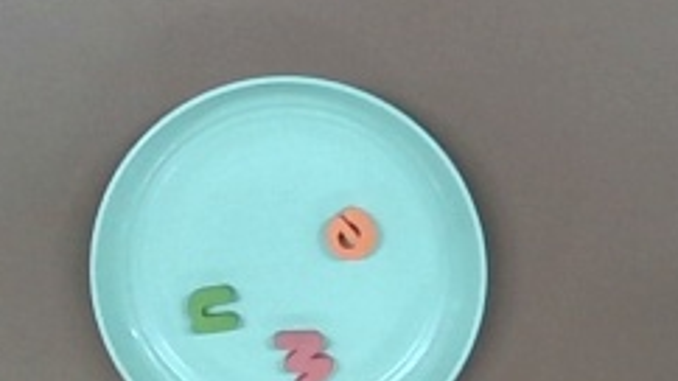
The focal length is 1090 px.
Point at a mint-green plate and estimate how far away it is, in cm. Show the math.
Pixel: (222, 197)
Edges: (91, 270), (486, 270)
Size in pixels = 486 - 91 = 395 px
Physical size: about 19.9 cm
Distance from the camera = focal length * physical size / size in pixels = 1090 * 19.9 / 395 = 54.9 cm
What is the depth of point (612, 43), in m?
0.55
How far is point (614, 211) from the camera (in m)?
0.56
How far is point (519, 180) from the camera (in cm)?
56.0
